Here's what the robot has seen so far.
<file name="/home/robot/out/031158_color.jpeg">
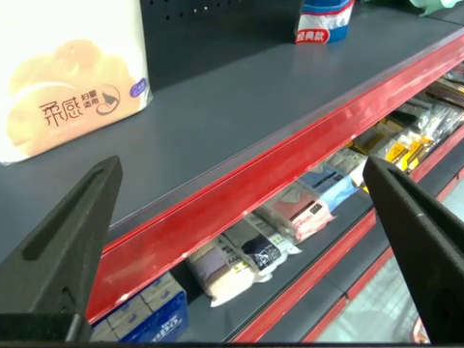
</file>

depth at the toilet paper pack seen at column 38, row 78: 0.227 meters
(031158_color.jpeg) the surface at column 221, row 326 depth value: 0.576 meters
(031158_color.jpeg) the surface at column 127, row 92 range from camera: 0.282 meters
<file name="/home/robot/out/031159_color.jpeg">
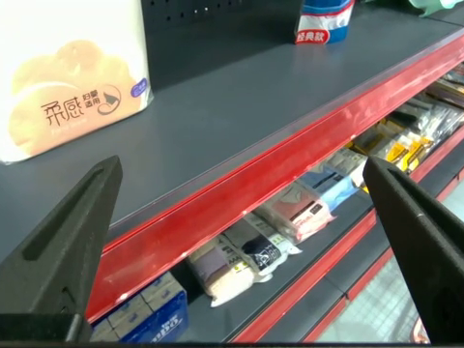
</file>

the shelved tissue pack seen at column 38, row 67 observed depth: 0.223 meters
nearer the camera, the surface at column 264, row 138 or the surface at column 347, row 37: The surface at column 264, row 138
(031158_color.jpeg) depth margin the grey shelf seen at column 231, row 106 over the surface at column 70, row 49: 0.086 meters
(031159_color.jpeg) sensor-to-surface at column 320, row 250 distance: 0.704 meters
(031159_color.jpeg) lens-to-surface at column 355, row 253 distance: 1.155 meters
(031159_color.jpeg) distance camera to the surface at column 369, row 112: 0.364 meters
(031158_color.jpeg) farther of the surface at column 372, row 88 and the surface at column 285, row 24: The surface at column 285, row 24
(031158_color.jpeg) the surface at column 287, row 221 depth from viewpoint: 0.703 meters
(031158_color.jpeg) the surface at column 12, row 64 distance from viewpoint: 0.210 meters
